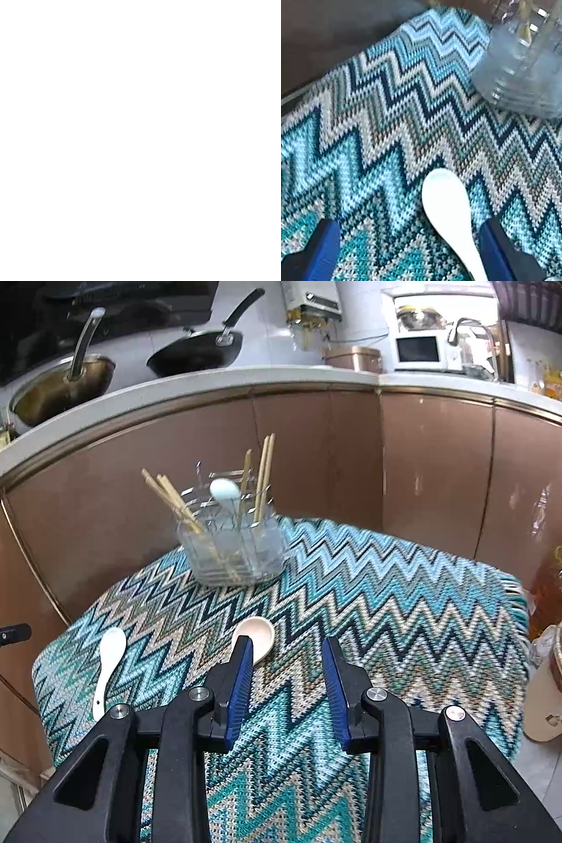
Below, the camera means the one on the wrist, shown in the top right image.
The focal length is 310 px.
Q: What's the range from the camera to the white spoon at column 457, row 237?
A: 22.7 cm
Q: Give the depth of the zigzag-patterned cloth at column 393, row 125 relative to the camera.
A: 29.5 cm
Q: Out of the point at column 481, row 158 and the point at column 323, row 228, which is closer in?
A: The point at column 323, row 228
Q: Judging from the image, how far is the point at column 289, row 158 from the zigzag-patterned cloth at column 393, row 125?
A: 10.3 cm
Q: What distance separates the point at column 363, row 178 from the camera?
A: 24.7 cm
